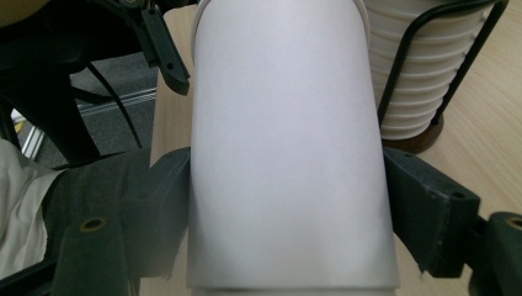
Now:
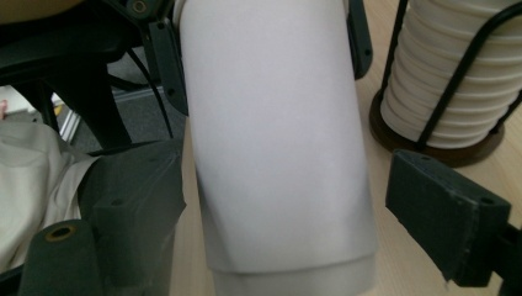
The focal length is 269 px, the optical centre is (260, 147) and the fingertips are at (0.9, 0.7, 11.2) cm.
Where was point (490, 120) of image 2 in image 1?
[429, 111]
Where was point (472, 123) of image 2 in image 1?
[414, 116]
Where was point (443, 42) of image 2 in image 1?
[379, 43]
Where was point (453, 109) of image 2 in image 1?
[395, 103]
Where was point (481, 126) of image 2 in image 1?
[423, 117]
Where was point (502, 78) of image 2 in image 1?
[432, 73]
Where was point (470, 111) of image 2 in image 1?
[411, 104]
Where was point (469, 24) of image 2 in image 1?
[398, 26]
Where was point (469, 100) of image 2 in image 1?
[408, 94]
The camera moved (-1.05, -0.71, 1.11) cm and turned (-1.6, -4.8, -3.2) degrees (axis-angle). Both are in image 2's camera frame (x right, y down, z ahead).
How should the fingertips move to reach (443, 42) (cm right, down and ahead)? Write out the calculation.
Same point in image 1: (379, 43)
Lens distortion: small
Corrected for the turn = (379, 43) rotated by (1.6, 4.8, 3.2) degrees = (415, 37)
Disparity in x = 415 - 443 = -28 px
Pixels from centre = 415 - 260 = 155 px
Depth = (focal length * move right - pixels from centre * move ahead) / disparity = (269 * (-1.05) - 155 * 1.11) / (-28) = (-282.45 - 172.05) / (-28) = -454.5 / (-28) = 16.2 cm
Right of the camera: about 11.2 cm
Down from the camera: about -6.4 cm
From the fingertips = (right, down, depth) - fingertips = (11.2, -6.4, 16.2) - (0.9, 0.7, 11.2) = (10.3, -7.1, 5.0) cm
If I closed now, would that point be between the fingertips? no
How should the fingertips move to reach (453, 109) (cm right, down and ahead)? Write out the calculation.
Same point in image 1: (395, 103)
Lens distortion: small
Corrected for the turn = (395, 103) rotated by (1.6, 4.8, 3.2) degrees = (428, 102)
Disparity in x = 428 - 453 = -25 px
Pixels from centre = 428 - 260 = 168 px
Depth = (focal length * move right - pixels from centre * move ahead) / disparity = (269 * (-1.05) - 168 * 1.11) / (-25) = (-282.45 - 186.48) / (-25) = -468.93 / (-25) = 18.8 cm
Right of the camera: about 13.7 cm
Down from the camera: about -2.7 cm
From the fingertips = (right, down, depth) - fingertips = (13.7, -2.7, 18.8) - (0.9, 0.7, 11.2) = (12.8, -3.4, 7.6) cm
If I closed now, would that point be between the fingertips? no
